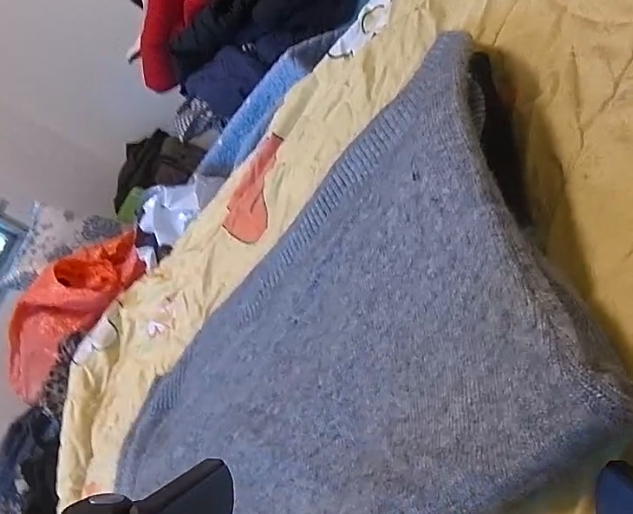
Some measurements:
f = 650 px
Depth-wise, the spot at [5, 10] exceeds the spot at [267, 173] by 1917 mm.
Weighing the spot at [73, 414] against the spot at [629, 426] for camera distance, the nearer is the spot at [629, 426].
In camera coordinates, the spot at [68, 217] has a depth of 2462 mm.
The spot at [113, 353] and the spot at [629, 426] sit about 770 mm from each other.
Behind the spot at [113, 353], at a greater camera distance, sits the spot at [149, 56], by 1029 mm.
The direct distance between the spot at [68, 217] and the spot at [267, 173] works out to 2139 mm.
